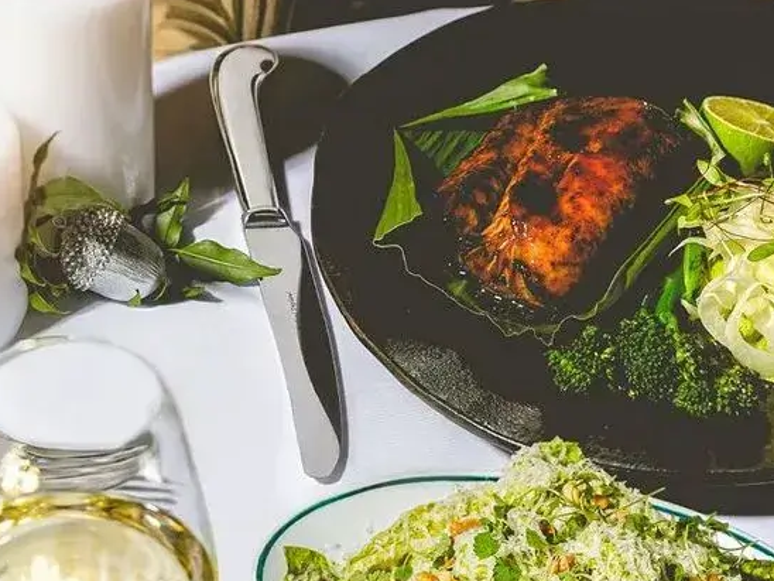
- What's the distance between the roasted salmon fillet at (557,192) and the butter knife at (287,256)? Use millimeters. Use a full sentence.
- From the roasted salmon fillet at (557,192) to the butter knife at (287,256) it is 103 millimetres.
- what is distance of the butter knife at (287,256) to the camera
Use millimeters. Use a full sentence.
- Seen from the camera, the butter knife at (287,256) lies at a depth of 867 millimetres.
- Estimate the camera's range to the roasted salmon fillet. Use millimeters. Use a full sentence.
- The distance from the camera to the roasted salmon fillet comes out to 824 millimetres.
- depth of point (165,218)
Use millimeters. Tell me briefly.
- The photo places point (165,218) at a depth of 871 millimetres.
- what depth is point (283,270) at
Use millimeters. Use a full sentence.
- The distance from the camera to point (283,270) comes out to 862 millimetres.
